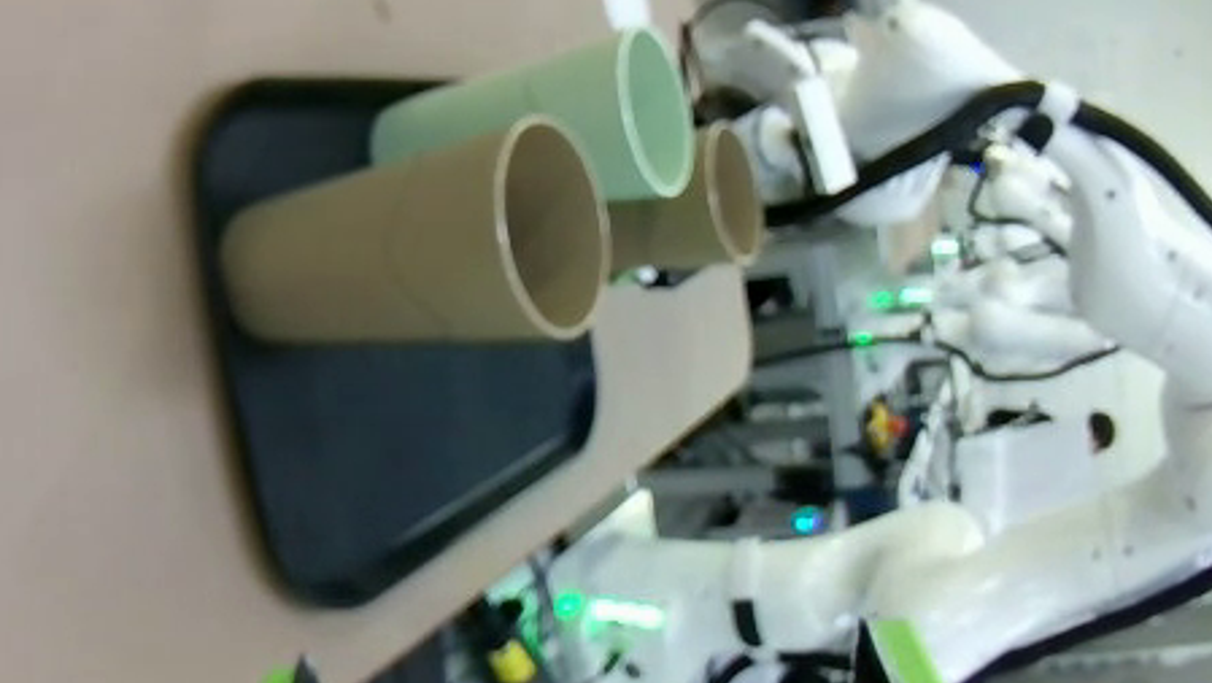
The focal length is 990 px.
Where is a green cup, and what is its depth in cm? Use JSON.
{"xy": [614, 90], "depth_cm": 44.7}
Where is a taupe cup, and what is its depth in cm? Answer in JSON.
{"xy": [471, 238], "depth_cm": 35.0}
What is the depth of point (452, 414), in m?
0.575
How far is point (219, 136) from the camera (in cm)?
43.8
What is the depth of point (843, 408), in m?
2.230
